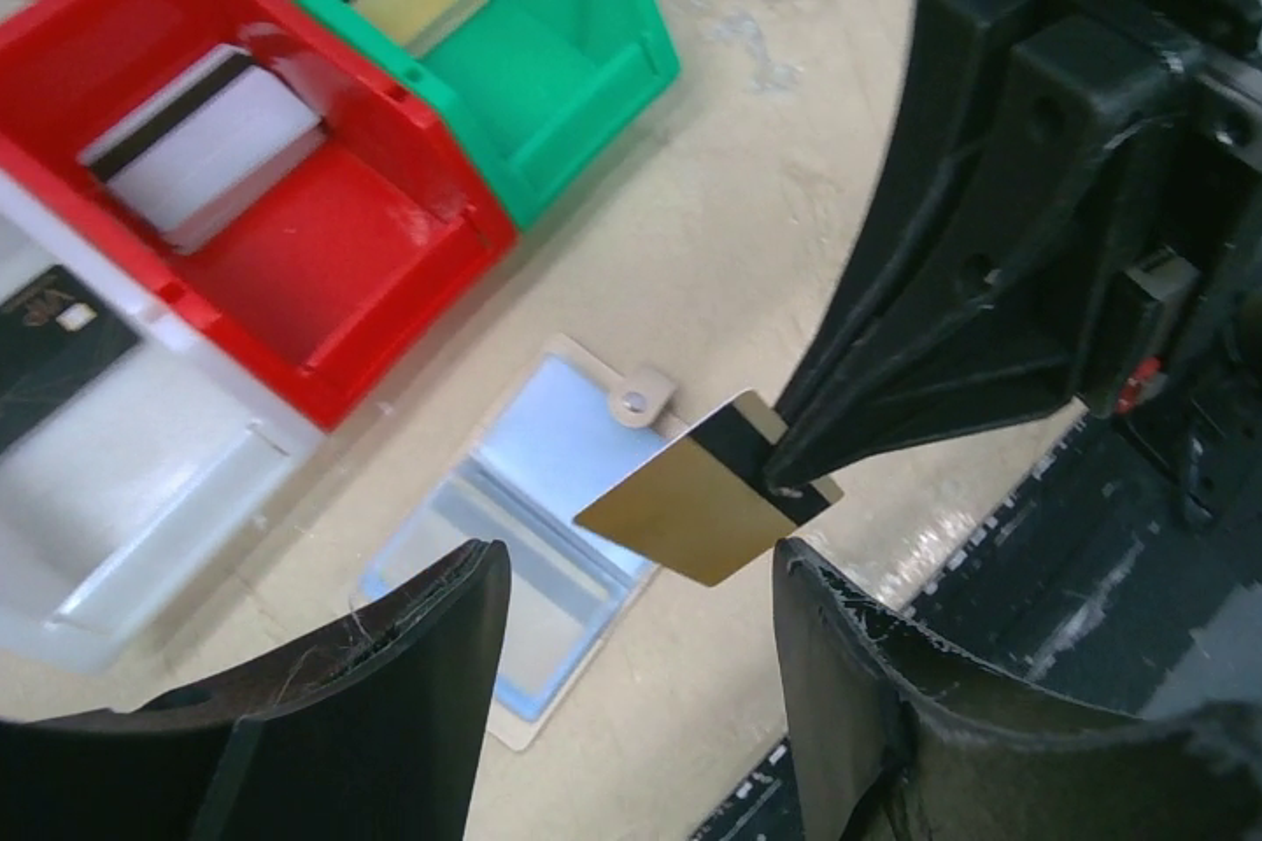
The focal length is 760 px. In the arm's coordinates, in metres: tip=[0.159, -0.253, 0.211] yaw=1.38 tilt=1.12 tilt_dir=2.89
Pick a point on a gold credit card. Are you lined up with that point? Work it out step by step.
Gold credit card: at (694, 507)
Going straight down, the gripper lands at: (603, 605)
Error right in the image ≈ 0.018 m
Error up in the image ≈ 0.018 m
Image right, in the arm's axes = (cos(yaw), sin(yaw)) = (cos(1.38), sin(1.38)) = (0.190, 0.982)
Image up, in the arm's axes = (-sin(yaw), cos(yaw)) = (-0.982, 0.190)
Move = error right × image right + error up × image up = 0.018 × (0.190, 0.982) + 0.018 × (-0.982, 0.190) = (-0.014, 0.021) m
Goal = tip + move = (0.159, -0.253) + (-0.014, 0.021) = (0.145, -0.232) m
Length of the move = √((-0.014)² + 0.021²) = 0.025 m
Lined up (within 0.02 m)? 0.025 ≥ 0.02, so no
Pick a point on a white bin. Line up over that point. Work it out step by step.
White bin: at (135, 473)
Going straight down, the gripper lands at: (603, 605)
Error right in the image ≈ -0.202 m
Error up in the image ≈ 0.053 m
Image right, in the arm's axes = (cos(yaw), sin(yaw)) = (cos(1.38), sin(1.38)) = (0.190, 0.982)
Image up, in the arm's axes = (-sin(yaw), cos(yaw)) = (-0.982, 0.190)
Move = error right × image right + error up × image up = -0.202 × (0.190, 0.982) + 0.053 × (-0.982, 0.190) = (-0.090, -0.188) m
Goal = tip + move = (0.159, -0.253) + (-0.090, -0.188) = (0.069, -0.441) m
Length of the move = √((-0.090)² + (-0.188)²) = 0.208 m
Already lined up (within 0.02 m)? 0.208 ≥ 0.02, so no
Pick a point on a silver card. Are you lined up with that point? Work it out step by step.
Silver card: at (212, 139)
Going straight down, the gripper lands at: (603, 605)
Error right in the image ≈ -0.183 m
Error up in the image ≈ 0.202 m
Image right, in the arm's axes = (cos(yaw), sin(yaw)) = (cos(1.38), sin(1.38)) = (0.190, 0.982)
Image up, in the arm's axes = (-sin(yaw), cos(yaw)) = (-0.982, 0.190)
Move = error right × image right + error up × image up = -0.183 × (0.190, 0.982) + 0.202 × (-0.982, 0.190) = (-0.233, -0.141) m
Goal = tip + move = (0.159, -0.253) + (-0.233, -0.141) = (-0.074, -0.394) m
Length of the move = √((-0.233)² + (-0.141)²) = 0.272 m
Lined up (within 0.02 m)? 0.272 ≥ 0.02, so no
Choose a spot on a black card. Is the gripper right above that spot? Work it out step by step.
Black card: at (21, 361)
Going straight down, the gripper lands at: (603, 605)
Error right in the image ≈ -0.251 m
Error up in the image ≈ 0.098 m
Image right, in the arm's axes = (cos(yaw), sin(yaw)) = (cos(1.38), sin(1.38)) = (0.190, 0.982)
Image up, in the arm's axes = (-sin(yaw), cos(yaw)) = (-0.982, 0.190)
Move = error right × image right + error up × image up = -0.251 × (0.190, 0.982) + 0.098 × (-0.982, 0.190) = (-0.144, -0.228) m
Goal = tip + move = (0.159, -0.253) + (-0.144, -0.228) = (0.015, -0.481) m
Length of the move = √((-0.144)² + (-0.228)²) = 0.270 m
Lined up (within 0.02 m)? 0.270 ≥ 0.02, so no
